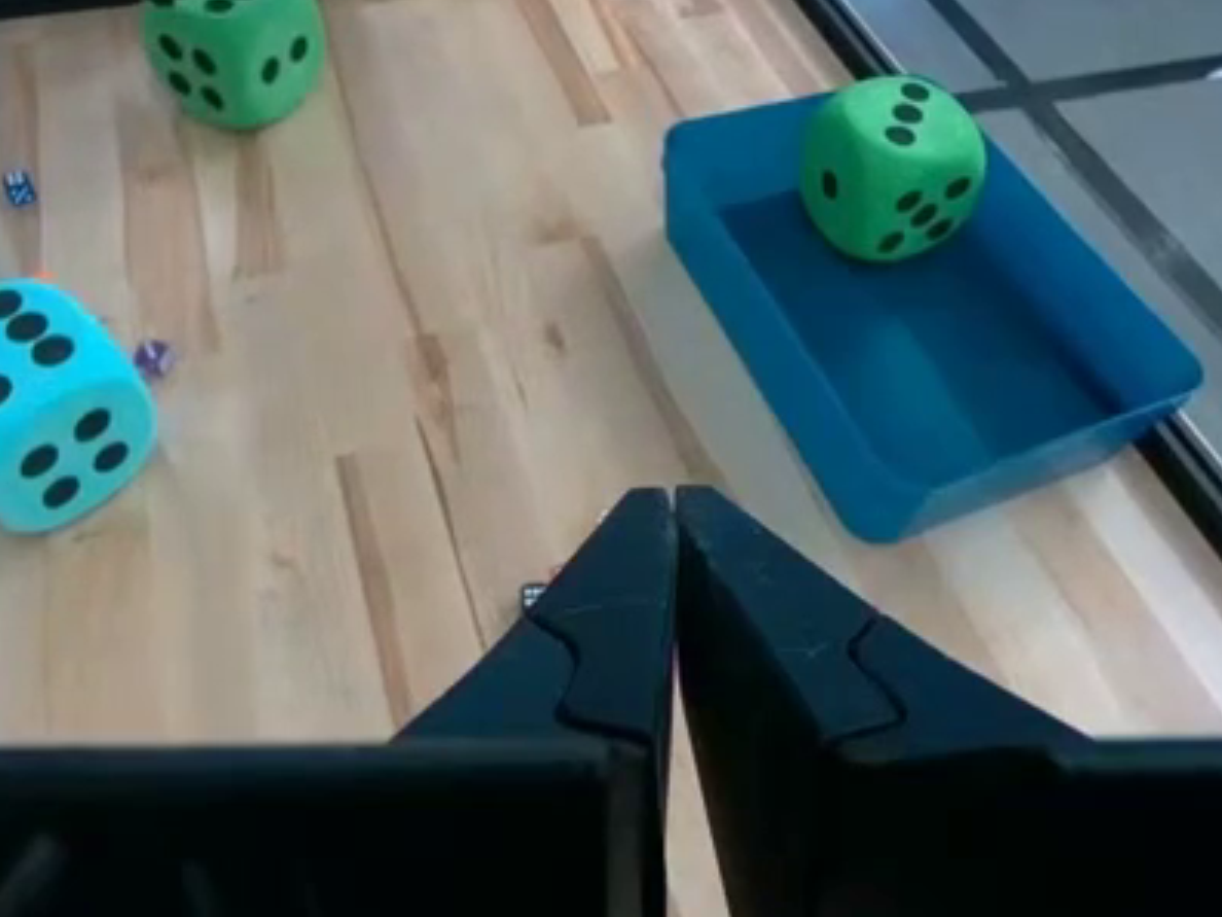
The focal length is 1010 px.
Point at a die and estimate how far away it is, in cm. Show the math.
Location: (893, 149)
Edges: (893, 78), (893, 260)
Size in the image = 260 − 78 = 182 px
True size ≈ 10.4 cm
Distance = focal length × true size / size in the image = 1010 × 10.4 / 182 = 57.7 cm
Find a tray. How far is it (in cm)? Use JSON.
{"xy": [961, 372], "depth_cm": 55.1}
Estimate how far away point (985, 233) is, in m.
0.59
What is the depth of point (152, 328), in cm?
53.2
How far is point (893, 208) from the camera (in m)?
0.56
